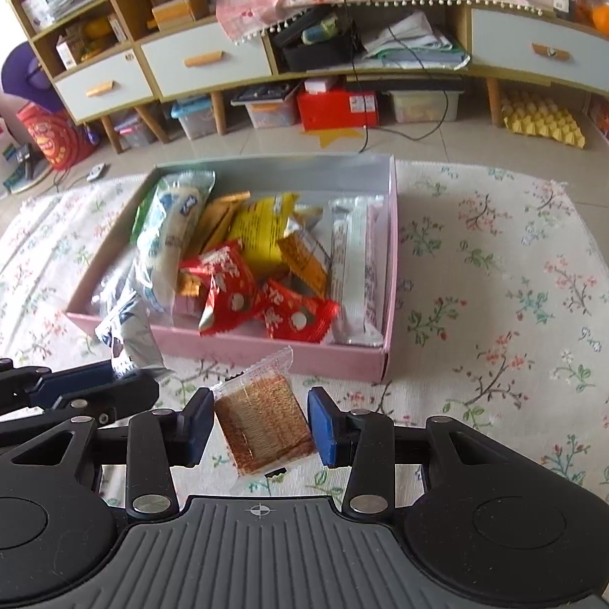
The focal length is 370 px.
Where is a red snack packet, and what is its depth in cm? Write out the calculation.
Location: (291, 316)
Endpoints: (258, 303), (328, 329)
Apparent span = √((328 − 258)² + (329 − 303)²) = 75 px
True span ≈ 4.9 cm
Distance from the camera = focal length × true span ÷ apparent span = 370 × 4.9 ÷ 75 = 24.2 cm
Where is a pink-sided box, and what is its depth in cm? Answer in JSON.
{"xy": [319, 178], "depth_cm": 34.2}
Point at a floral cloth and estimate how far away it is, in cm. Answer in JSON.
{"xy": [512, 339], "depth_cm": 22.3}
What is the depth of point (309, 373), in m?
0.247
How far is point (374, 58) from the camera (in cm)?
78.3
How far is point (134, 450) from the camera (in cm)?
7.3
